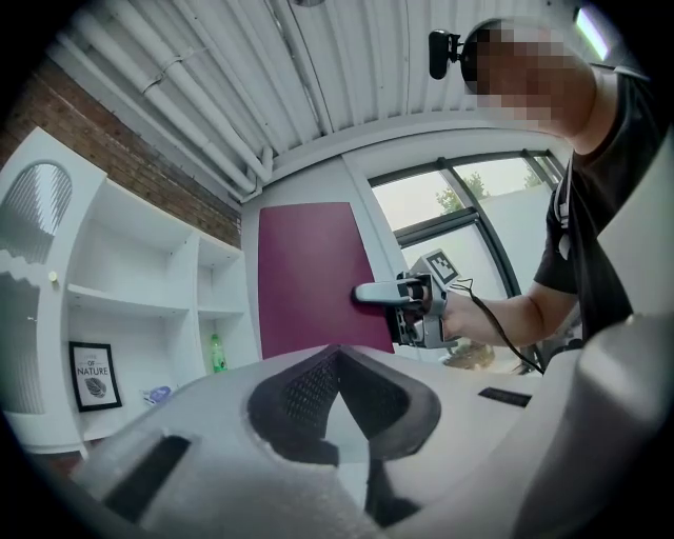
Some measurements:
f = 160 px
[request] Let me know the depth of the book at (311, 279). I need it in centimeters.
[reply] It's about 20.8cm away.
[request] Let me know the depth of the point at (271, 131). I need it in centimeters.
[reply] It's about 106.5cm away.
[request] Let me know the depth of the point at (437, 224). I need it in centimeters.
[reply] It's about 125.3cm away.
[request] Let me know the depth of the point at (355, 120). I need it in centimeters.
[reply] It's about 115.9cm away.
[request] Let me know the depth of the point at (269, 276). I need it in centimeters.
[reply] It's about 20.2cm away.
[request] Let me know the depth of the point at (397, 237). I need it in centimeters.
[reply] It's about 128.7cm away.
